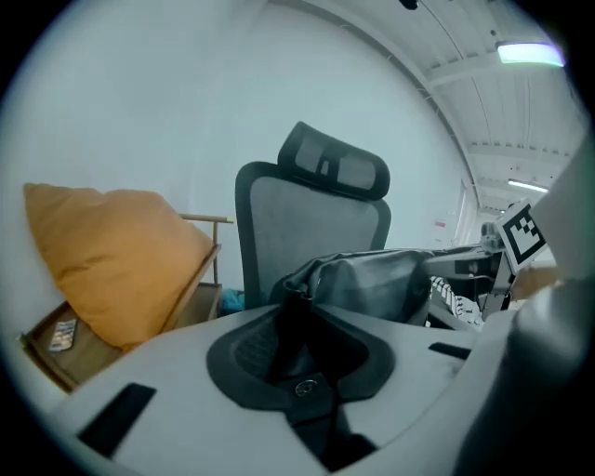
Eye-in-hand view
Please tell me the depth of point (344, 226) as seen from the camera.
=> Approximately 44.6 cm.
How far is point (222, 236) from me, looking through this camera?
=> Approximately 77.3 cm.
Depth estimate for point (297, 132), please.
=> Approximately 30.2 cm.
